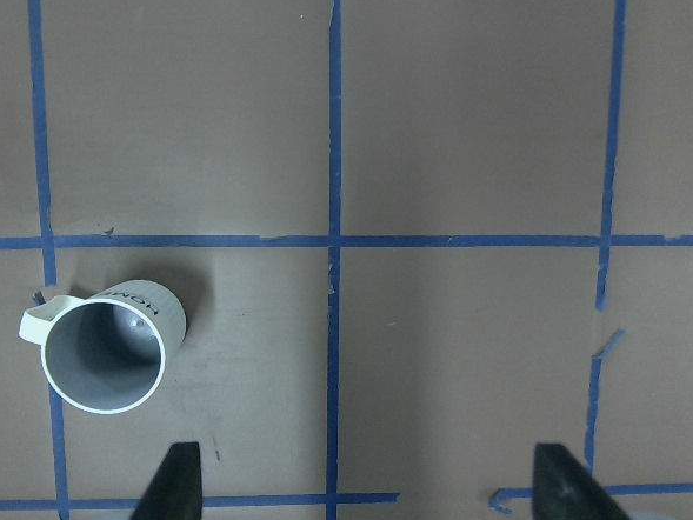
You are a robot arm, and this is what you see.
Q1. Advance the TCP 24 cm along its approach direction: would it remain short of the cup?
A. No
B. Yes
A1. B.

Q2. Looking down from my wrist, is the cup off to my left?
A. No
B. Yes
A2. B.

